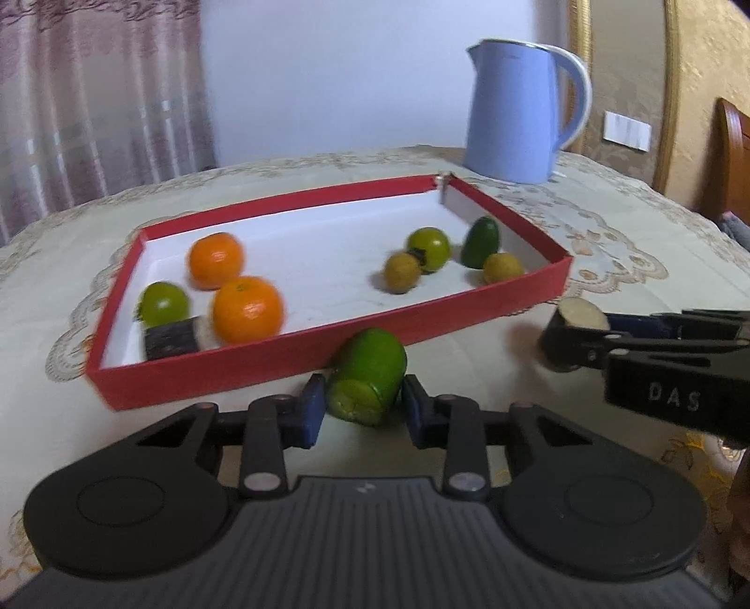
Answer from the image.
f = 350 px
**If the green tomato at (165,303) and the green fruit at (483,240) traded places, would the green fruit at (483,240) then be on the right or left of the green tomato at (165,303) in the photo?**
left

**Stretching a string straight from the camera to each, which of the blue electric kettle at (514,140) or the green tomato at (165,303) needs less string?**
the green tomato

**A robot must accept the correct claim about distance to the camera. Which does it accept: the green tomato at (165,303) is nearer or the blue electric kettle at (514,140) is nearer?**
the green tomato is nearer

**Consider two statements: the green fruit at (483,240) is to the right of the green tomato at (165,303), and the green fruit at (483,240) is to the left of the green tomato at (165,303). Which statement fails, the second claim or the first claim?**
the second claim

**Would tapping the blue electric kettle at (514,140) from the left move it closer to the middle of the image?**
no

